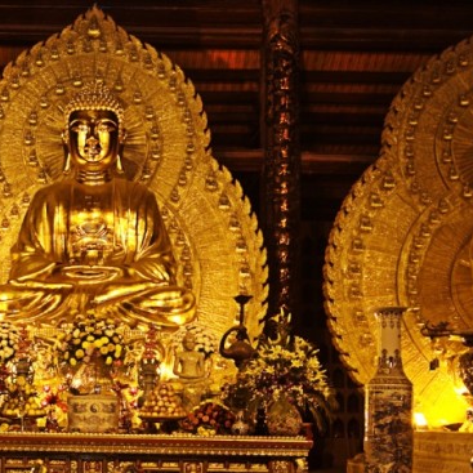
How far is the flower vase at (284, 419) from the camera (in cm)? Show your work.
Edge pixels: (284, 397), (284, 435)
Real size ≈ 20.5 cm
Size in pixels = 435 − 397 = 38 px
Focal length ≈ 1330 px
Distance from the camera = focal length × real size / size in pixels = 1330 × 20.5 / 38 = 717.5 cm
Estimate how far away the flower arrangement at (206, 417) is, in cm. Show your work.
Edge pixels: (186, 417), (235, 420)
Real size ≈ 27.4 cm
Size in pixels = √((235 − 186)² + (420 − 417)²) = 49 px
Distance from the camera = focal length × real size / size in pixels = 1330 × 27.4 / 49 = 743.7 cm
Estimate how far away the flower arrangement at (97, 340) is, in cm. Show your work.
Edge pixels: (60, 342), (126, 342)
Real size ≈ 37.1 cm
Size in pixels = 126 − 60 = 66 px
Distance from the camera = focal length × real size / size in pixels = 1330 × 37.1 / 66 = 747.6 cm
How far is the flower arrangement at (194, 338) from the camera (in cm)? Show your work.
Edge pixels: (177, 340), (217, 340)
Real size ≈ 23.9 cm
Size in pixels = 217 − 177 = 40 px
Distance from the camera = focal length × real size / size in pixels = 1330 × 23.9 / 40 = 794.7 cm
